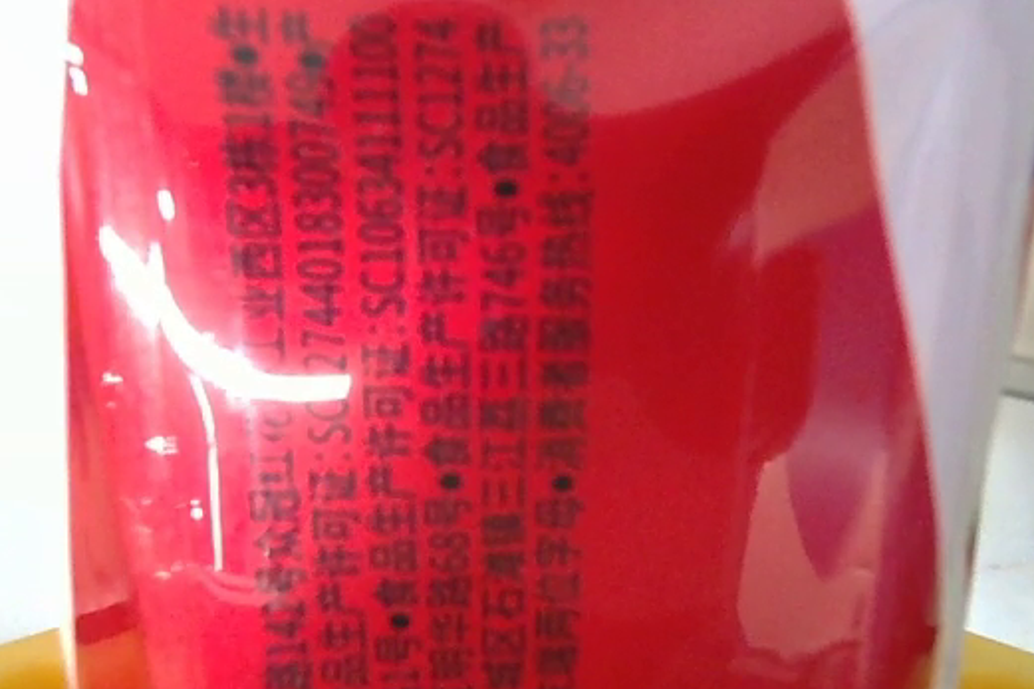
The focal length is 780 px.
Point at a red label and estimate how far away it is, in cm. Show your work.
Pixel: (501, 495)
Endpoints: (72, 342), (905, 342)
Apparent size = 905 - 72 = 833 px
Real size ≈ 5.8 cm
Distance = focal length · real size / apparent size = 780 · 5.8 / 833 = 5.4 cm
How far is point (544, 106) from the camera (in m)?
0.050
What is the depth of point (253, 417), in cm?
5.1
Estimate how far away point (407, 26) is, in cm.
4.9
